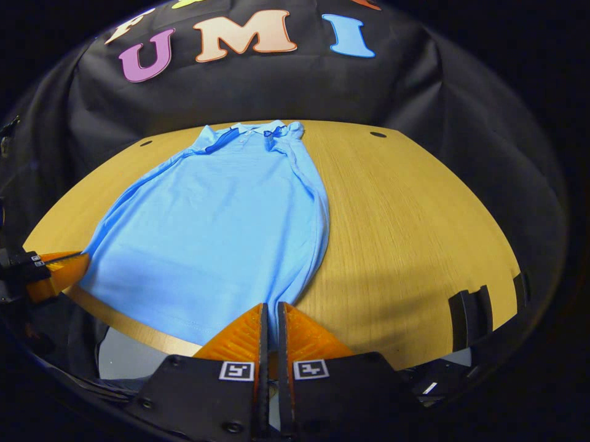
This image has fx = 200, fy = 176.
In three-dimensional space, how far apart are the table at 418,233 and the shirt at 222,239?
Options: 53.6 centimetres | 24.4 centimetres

24.4 centimetres

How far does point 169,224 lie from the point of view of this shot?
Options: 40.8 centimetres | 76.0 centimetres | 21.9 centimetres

21.9 centimetres

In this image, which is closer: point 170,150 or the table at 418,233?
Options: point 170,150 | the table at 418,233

the table at 418,233

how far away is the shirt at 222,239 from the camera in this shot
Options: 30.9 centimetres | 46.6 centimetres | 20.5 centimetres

20.5 centimetres

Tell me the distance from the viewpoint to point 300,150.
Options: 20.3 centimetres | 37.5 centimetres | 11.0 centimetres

37.5 centimetres

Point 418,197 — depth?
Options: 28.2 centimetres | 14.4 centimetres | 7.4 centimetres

28.2 centimetres

